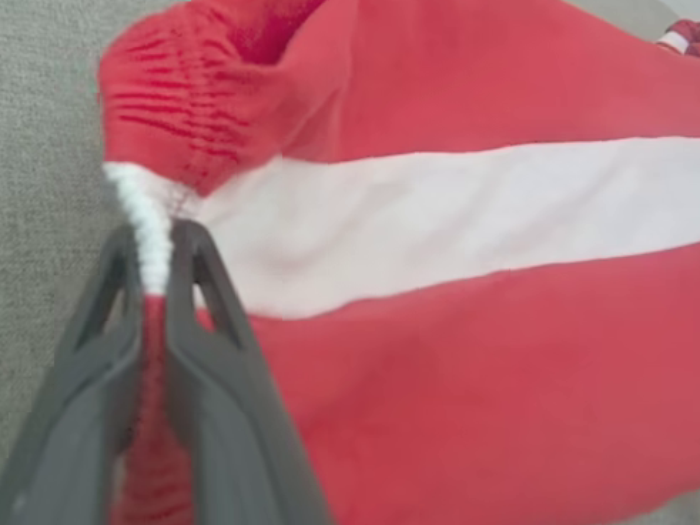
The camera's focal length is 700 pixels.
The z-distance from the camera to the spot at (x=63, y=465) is 2.5 inches.
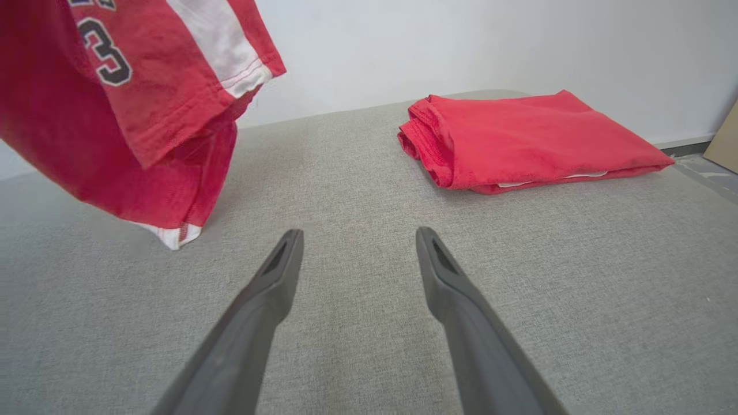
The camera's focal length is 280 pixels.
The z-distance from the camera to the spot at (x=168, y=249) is 9.0 inches.
